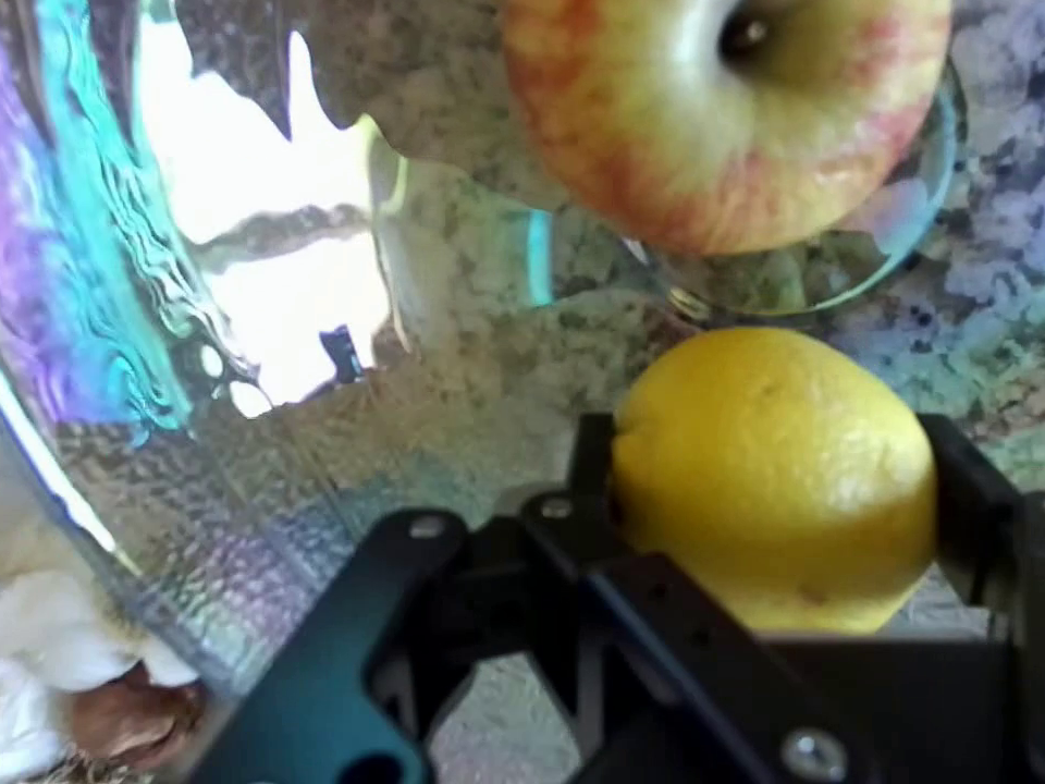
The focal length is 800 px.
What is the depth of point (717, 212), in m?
0.142
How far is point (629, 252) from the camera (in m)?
0.219
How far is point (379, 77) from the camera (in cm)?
20.6
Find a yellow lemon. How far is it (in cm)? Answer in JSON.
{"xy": [771, 512], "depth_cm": 13.0}
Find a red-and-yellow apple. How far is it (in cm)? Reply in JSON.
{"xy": [701, 141], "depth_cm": 13.4}
